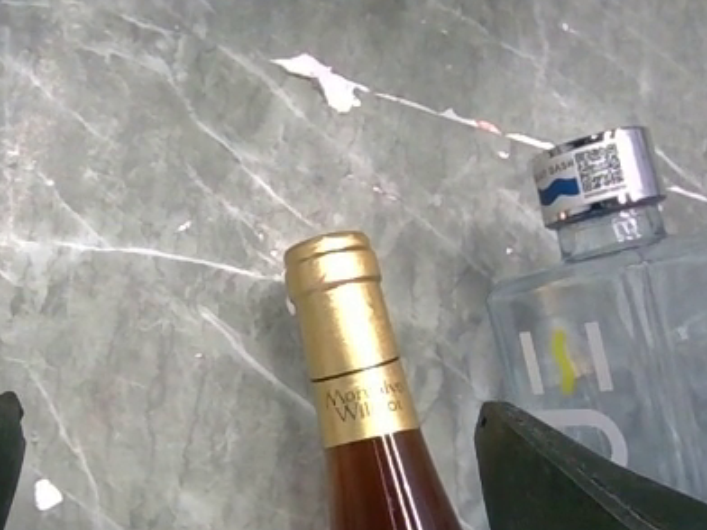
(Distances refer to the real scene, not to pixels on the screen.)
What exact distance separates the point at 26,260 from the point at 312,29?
0.135 m

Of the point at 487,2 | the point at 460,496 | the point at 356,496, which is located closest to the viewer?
the point at 356,496

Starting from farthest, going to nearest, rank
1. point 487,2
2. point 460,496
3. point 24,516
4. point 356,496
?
1. point 487,2
2. point 460,496
3. point 24,516
4. point 356,496

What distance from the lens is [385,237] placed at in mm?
288

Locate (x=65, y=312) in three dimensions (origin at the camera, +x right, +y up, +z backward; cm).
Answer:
(-9.9, -1.6, -26.1)

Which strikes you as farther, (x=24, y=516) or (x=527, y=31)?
(x=527, y=31)

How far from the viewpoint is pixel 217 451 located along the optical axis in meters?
0.261

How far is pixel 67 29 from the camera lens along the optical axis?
0.281 m

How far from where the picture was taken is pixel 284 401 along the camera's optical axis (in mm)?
269

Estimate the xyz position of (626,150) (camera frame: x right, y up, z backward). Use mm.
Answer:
(74, 31, -226)

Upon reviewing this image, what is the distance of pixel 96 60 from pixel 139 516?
6.40 inches

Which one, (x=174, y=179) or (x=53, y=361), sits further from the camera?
(x=174, y=179)

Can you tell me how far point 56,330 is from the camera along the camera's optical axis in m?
0.259

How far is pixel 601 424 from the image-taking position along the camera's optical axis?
21.4 cm

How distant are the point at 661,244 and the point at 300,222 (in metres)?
0.119

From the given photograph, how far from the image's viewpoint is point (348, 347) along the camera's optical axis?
0.749 ft

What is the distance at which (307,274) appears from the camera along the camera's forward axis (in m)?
0.235

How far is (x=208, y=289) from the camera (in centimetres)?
27.2

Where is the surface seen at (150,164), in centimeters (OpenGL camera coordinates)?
(-7.3, 3.6, -27.7)

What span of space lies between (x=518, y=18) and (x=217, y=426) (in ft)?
0.631

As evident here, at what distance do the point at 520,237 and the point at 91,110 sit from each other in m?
0.163

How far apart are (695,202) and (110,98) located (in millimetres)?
223
